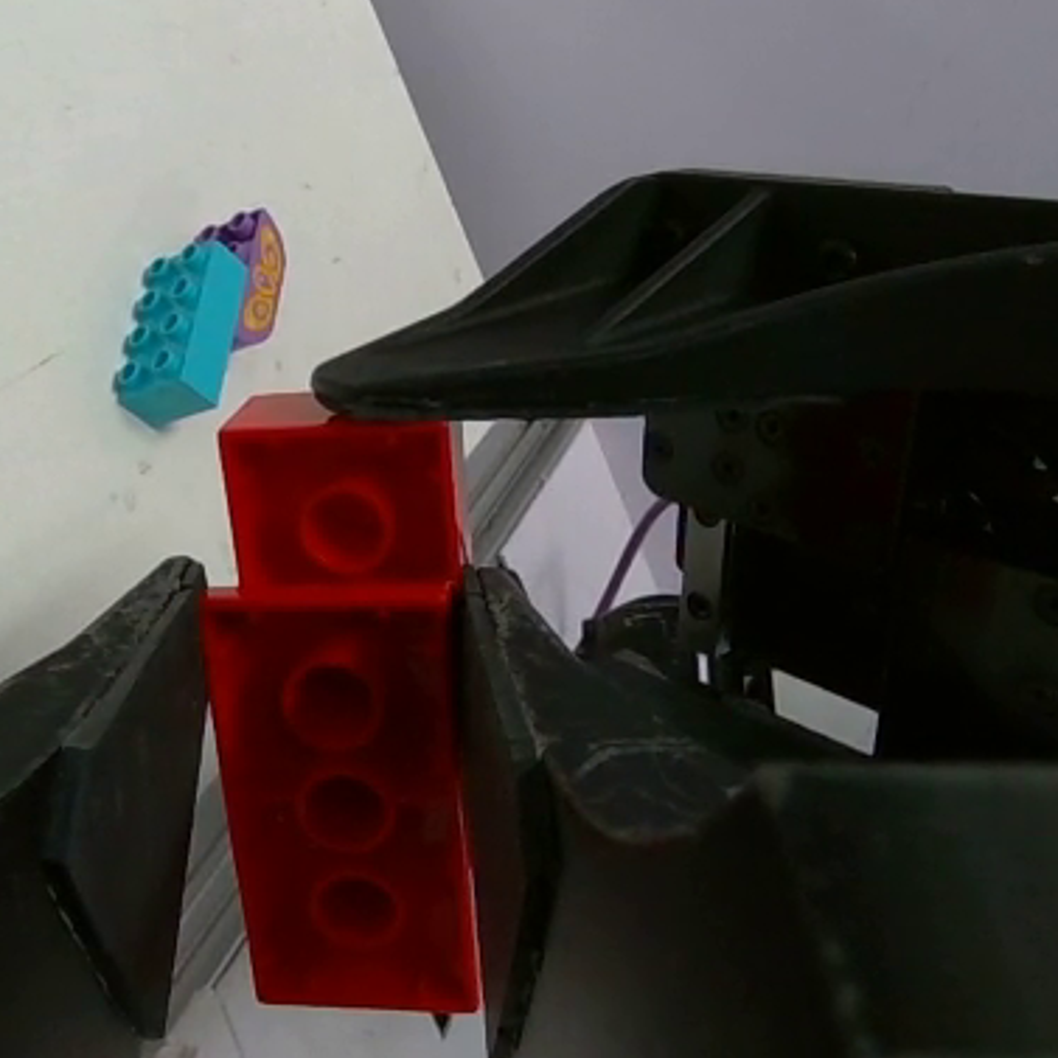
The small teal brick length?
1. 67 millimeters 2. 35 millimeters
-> 1.
